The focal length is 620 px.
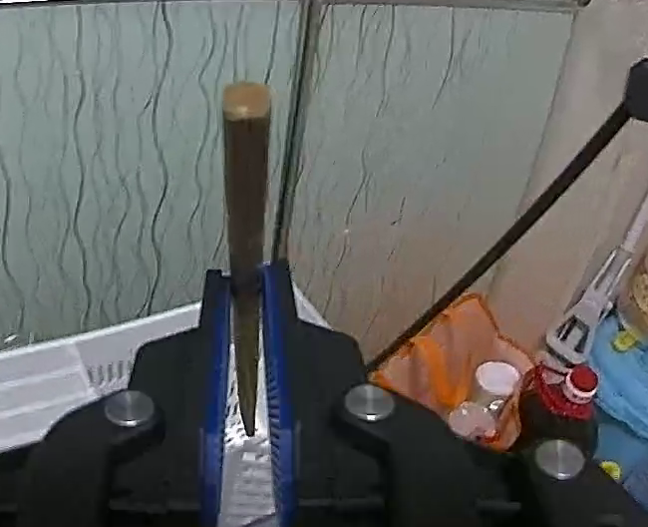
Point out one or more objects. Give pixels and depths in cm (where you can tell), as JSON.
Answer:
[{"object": "brown wooden chopstick", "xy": [245, 178]}, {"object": "black chopstick", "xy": [539, 200]}, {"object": "orange bag", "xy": [450, 357], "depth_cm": 90.8}]

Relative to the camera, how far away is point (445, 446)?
0.255ft

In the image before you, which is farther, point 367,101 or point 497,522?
point 367,101

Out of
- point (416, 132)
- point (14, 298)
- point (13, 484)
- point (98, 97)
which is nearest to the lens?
point (13, 484)

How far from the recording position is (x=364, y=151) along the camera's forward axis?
772mm

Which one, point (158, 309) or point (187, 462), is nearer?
point (187, 462)

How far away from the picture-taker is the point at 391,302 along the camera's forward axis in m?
0.990

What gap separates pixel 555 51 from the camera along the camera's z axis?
815 mm

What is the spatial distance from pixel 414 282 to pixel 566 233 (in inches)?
10.18

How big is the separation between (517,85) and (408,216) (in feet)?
0.804

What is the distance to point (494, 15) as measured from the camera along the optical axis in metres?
0.728

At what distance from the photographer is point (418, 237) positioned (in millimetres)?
916

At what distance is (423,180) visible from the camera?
0.849 meters

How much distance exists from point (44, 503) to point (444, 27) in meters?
0.740

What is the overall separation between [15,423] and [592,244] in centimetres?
84.0

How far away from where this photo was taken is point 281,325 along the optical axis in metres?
0.103

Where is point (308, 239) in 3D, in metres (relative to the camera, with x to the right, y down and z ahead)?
(-0.021, -0.033, 0.827)

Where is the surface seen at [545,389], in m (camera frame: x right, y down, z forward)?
(0.304, 0.181, 0.796)
